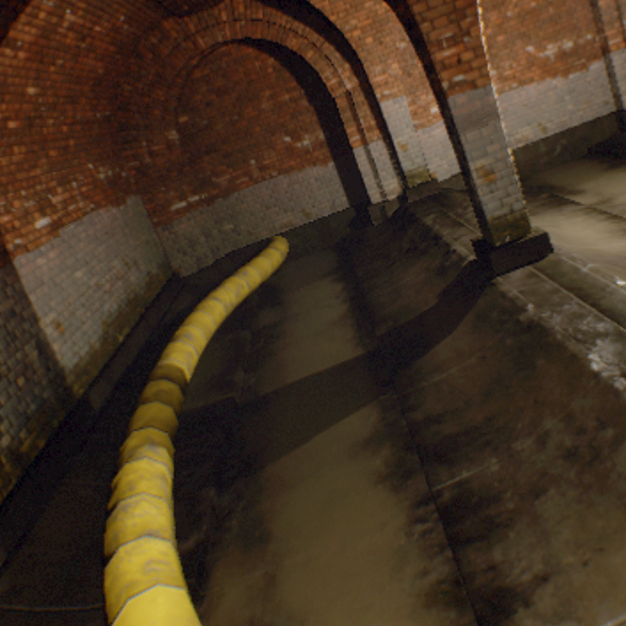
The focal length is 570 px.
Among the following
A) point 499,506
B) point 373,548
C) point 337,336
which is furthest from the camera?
point 337,336

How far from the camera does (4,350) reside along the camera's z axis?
207 inches

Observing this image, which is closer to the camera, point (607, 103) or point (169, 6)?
point (169, 6)

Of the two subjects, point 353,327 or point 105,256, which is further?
point 105,256

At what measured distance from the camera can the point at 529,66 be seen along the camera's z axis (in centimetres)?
981

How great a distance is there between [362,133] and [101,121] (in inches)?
173

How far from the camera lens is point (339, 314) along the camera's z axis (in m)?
7.65

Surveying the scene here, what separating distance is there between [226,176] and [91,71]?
337 cm

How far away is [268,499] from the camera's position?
4.71 meters

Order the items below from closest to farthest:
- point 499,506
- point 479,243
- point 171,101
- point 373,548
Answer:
point 499,506 < point 373,548 < point 479,243 < point 171,101

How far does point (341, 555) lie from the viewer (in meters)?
3.89

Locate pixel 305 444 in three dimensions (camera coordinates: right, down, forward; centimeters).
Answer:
(-5, 110, 519)

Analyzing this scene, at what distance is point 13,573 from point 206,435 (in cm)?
187

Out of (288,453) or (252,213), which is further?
(252,213)

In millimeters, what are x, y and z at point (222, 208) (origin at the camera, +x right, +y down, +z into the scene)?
(-1740, -2074, 10888)

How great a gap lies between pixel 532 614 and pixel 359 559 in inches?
47.0

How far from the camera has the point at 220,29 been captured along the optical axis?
9196 mm

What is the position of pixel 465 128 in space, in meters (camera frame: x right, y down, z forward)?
(1.49, -1.80, 5.25)

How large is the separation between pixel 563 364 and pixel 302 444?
91.9 inches

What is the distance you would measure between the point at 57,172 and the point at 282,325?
3533mm

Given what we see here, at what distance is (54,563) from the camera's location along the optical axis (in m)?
4.44

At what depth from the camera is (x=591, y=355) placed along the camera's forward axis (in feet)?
12.7

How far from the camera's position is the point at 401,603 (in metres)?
3.40
